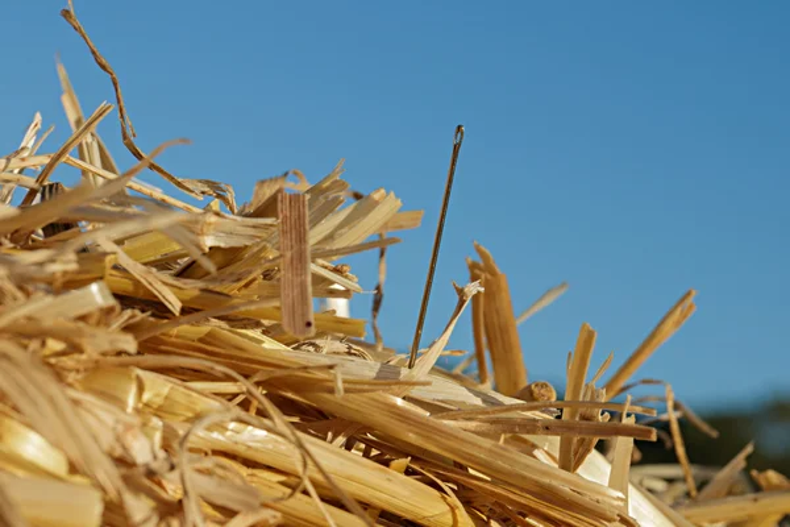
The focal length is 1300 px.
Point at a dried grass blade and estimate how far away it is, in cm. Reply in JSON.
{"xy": [500, 328], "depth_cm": 22.1}
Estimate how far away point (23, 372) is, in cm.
13.4
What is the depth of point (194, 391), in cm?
14.9
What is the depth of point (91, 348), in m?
0.141
